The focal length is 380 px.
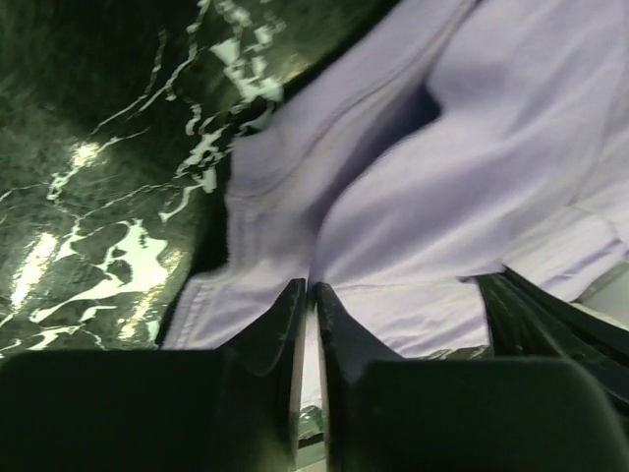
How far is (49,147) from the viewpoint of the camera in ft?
0.320

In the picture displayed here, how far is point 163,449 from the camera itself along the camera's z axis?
0.044 meters

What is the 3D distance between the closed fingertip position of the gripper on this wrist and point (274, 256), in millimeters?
30

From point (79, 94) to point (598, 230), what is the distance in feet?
1.456

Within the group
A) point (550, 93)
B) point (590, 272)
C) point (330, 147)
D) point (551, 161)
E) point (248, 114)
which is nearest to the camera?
point (248, 114)

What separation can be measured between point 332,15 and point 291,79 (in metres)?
0.021

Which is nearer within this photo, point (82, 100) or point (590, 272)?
point (82, 100)

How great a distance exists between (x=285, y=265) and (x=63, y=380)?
14.6cm

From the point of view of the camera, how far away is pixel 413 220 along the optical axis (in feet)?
0.611

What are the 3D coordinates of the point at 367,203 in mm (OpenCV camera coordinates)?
(22, -16, 167)

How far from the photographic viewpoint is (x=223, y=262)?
0.535 ft

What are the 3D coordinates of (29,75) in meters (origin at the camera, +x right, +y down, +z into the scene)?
(-0.064, -0.037, 0.085)

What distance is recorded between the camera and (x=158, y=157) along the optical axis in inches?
4.48

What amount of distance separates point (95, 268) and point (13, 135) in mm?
55

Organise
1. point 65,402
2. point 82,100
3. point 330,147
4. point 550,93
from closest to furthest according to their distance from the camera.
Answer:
point 65,402 → point 82,100 → point 330,147 → point 550,93

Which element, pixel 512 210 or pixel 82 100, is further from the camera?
pixel 512 210

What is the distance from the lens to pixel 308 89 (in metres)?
0.119

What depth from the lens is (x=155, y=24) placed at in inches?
3.47

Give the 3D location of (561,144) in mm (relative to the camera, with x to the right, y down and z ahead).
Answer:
(133, -52, 205)

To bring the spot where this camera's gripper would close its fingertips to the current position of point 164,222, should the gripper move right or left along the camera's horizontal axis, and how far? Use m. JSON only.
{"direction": "left", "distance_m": 0.051}

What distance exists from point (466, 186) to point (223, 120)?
0.127m

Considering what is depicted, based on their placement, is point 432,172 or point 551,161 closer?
point 432,172

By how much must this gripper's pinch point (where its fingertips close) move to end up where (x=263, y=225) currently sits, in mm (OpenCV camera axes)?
(-19, -25, 6)

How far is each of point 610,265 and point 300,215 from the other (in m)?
0.563

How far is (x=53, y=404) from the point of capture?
3.1cm

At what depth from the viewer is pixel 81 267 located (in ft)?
0.430

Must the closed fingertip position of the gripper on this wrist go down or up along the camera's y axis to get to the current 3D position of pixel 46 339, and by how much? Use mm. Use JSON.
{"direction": "down", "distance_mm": 20}
